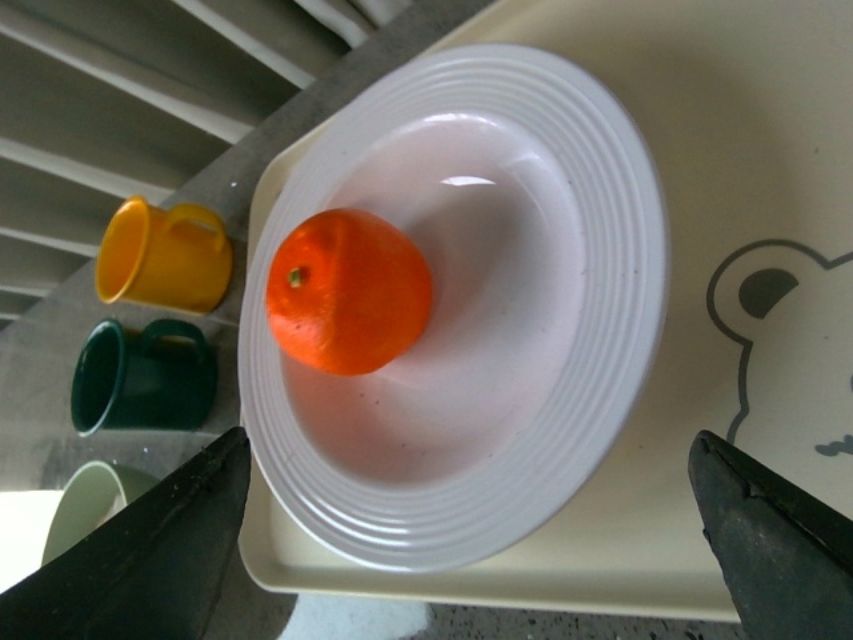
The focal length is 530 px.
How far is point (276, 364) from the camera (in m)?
0.271
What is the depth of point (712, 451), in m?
0.093
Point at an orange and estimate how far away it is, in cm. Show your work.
Position in the image: (351, 283)
Endpoints: (267, 291), (431, 291)
Size in the image = 431 - 267 = 164 px
Actual size ~ 7.2 cm
Distance = focal length * actual size / size in the image = 530 * 7.2 / 164 = 23.3 cm
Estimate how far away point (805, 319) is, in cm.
15.9
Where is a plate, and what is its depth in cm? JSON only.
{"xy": [496, 152], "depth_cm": 22.9}
